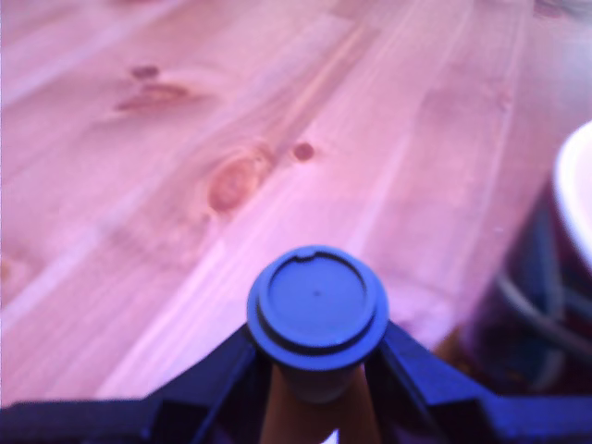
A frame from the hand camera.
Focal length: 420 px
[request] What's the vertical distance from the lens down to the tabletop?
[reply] 13.4 centimeters
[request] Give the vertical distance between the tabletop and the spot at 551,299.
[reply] 6.5 centimeters
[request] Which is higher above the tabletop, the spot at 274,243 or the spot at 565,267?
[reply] The spot at 565,267
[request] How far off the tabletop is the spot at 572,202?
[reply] 7.9 centimeters
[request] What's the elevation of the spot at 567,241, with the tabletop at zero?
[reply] 7.6 centimeters
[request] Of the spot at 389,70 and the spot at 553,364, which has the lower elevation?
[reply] The spot at 389,70
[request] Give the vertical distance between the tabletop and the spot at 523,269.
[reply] 6.0 centimeters
